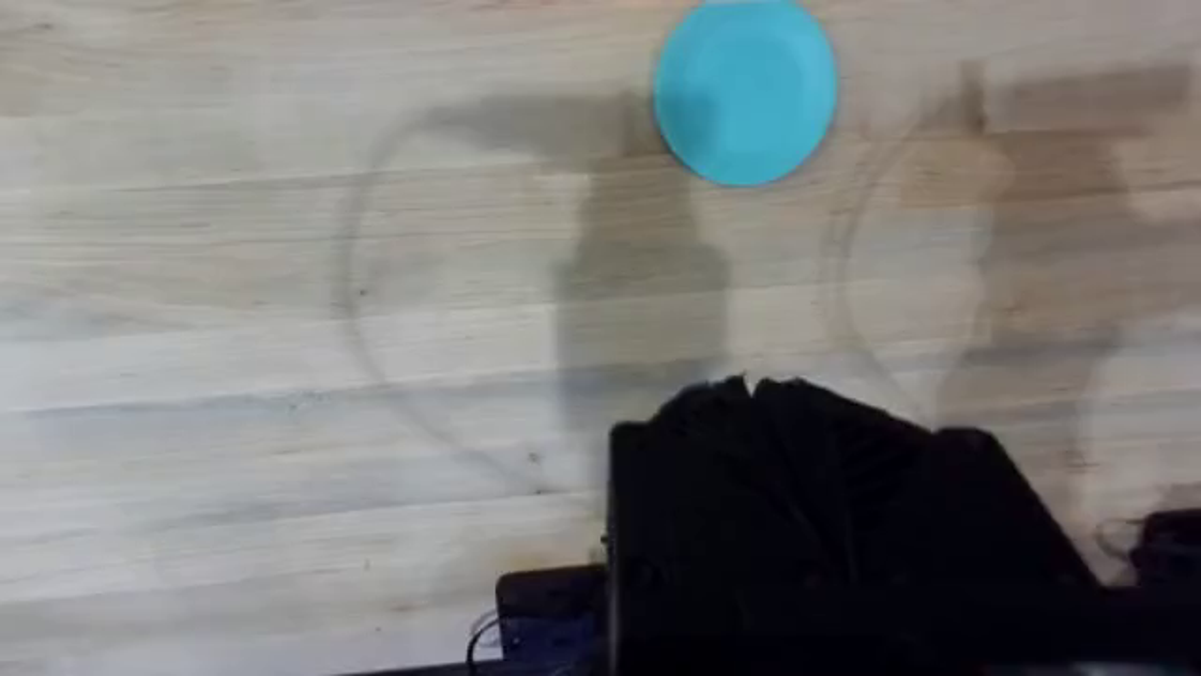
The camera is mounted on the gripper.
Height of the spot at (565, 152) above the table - 0.0cm
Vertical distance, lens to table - 45.5cm
